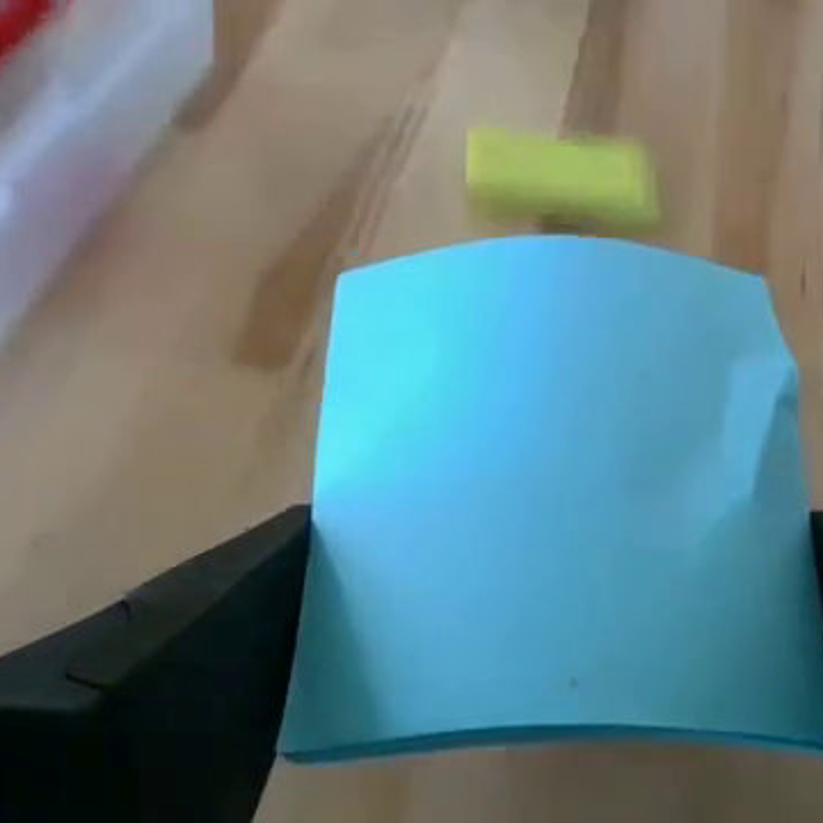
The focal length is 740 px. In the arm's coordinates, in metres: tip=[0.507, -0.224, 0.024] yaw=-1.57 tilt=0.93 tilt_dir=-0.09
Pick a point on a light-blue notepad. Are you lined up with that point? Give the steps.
Light-blue notepad: at (561, 504)
Going straight down, the gripper lands at: (578, 548)
Error right in the picture ≈ -0.007 m
Error up in the picture ≈ -0.005 m, ignoring height (the point only appears above the landing spot because of the viewpoint)
Picture right, in the arm's axes = (cos(yaw), sin(yaw)) = (cos(-1.57), sin(-1.57)) = (0.001, -1.000)
Picture up, in the arm's axes = (-sin(yaw), cos(yaw)) = (1.000, 0.001)
Move = error right × picture right + error up × picture up = -0.007 × (0.001, -1.000) + (-0.005) × (1.000, 0.001) = (-0.005, 0.007) m
Goal = tip + move = (0.507, -0.224) + (-0.005, 0.007) = (0.502, -0.217) m
Length of the move = √((-0.005)² + 0.007²) = 0.009 m
Lined up (within 0.02 m)? 0.009 < 0.02, so yes
